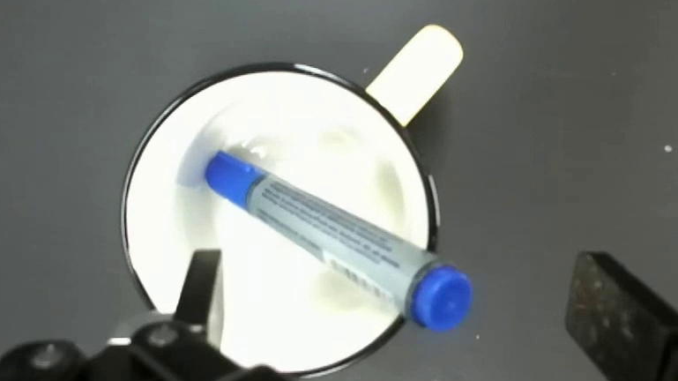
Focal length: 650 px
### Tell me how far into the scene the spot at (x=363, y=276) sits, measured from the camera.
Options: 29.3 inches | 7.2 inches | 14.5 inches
7.2 inches

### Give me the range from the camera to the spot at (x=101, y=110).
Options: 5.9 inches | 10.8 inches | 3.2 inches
10.8 inches

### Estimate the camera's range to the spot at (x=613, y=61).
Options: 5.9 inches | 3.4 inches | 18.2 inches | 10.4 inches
10.4 inches

